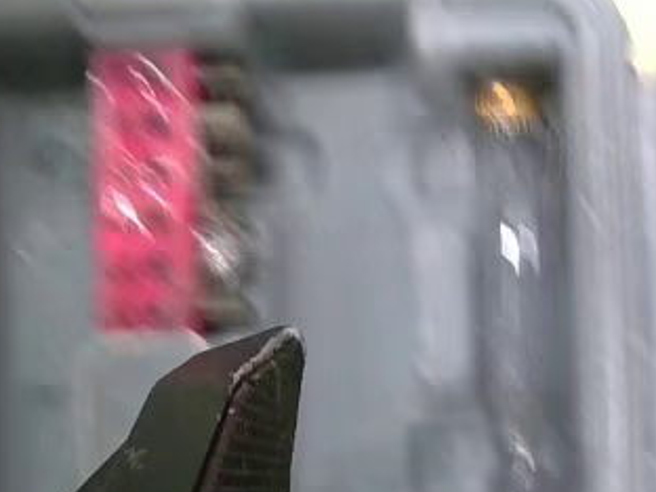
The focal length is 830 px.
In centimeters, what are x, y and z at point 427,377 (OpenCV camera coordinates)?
(1.7, 2.2, 13.5)

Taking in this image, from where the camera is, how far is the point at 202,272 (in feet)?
0.456

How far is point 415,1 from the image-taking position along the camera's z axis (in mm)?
133

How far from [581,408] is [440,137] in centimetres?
5.1

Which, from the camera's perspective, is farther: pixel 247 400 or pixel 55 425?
pixel 55 425

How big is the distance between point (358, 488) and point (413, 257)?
0.039 m

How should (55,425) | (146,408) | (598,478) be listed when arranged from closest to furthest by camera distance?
(146,408) < (598,478) < (55,425)

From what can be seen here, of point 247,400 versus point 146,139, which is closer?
point 247,400

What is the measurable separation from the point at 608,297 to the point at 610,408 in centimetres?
1.8

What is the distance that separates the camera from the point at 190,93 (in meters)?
0.140

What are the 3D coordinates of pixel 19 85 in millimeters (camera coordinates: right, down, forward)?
(-53, -28, 153)

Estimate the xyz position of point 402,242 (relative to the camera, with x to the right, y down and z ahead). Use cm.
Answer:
(1.3, 0.0, 13.9)

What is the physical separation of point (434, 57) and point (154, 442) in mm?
85

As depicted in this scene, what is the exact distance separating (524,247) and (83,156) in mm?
78

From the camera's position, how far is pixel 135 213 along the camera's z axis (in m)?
0.140

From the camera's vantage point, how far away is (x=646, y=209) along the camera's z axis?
12.6 centimetres

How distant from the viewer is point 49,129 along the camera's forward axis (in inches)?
6.00

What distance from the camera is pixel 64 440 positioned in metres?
0.146

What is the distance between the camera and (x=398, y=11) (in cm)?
13.4

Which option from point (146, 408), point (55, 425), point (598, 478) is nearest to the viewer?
point (146, 408)

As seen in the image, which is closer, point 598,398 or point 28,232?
point 598,398

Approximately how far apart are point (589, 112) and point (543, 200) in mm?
16

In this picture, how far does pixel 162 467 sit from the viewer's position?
0.229 ft
